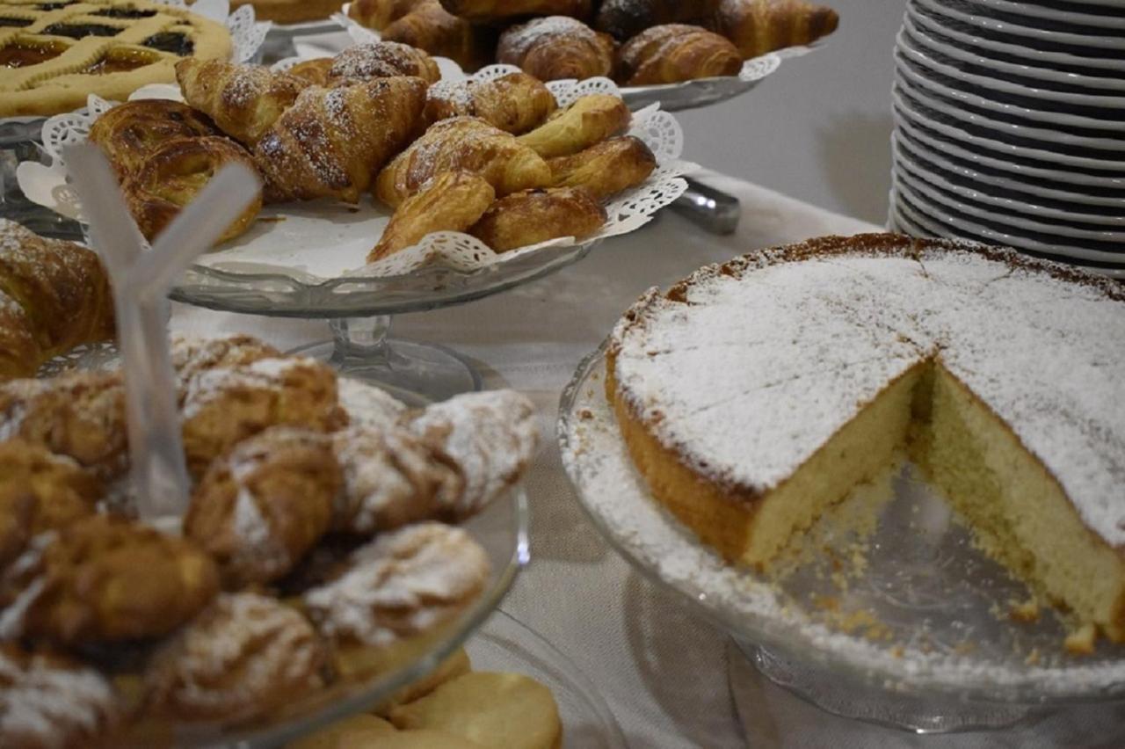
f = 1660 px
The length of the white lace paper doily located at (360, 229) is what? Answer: Roughly 33.0 centimeters at its longest.
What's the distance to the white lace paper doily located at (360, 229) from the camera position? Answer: 85.7 centimeters.
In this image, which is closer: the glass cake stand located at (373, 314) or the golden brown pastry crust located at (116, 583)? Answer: The golden brown pastry crust is closer.
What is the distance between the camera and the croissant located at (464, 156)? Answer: That's 83.2 centimeters.
